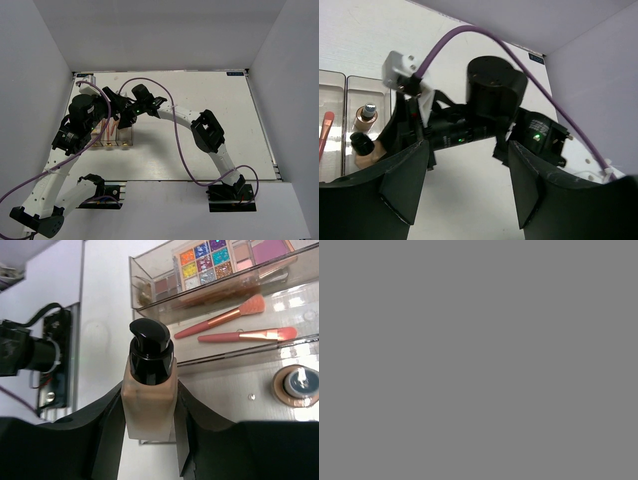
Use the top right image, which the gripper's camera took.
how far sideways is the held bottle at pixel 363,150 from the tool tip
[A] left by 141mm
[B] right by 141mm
[A] left by 141mm

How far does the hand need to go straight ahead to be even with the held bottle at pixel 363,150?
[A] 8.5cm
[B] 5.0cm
[B] 5.0cm

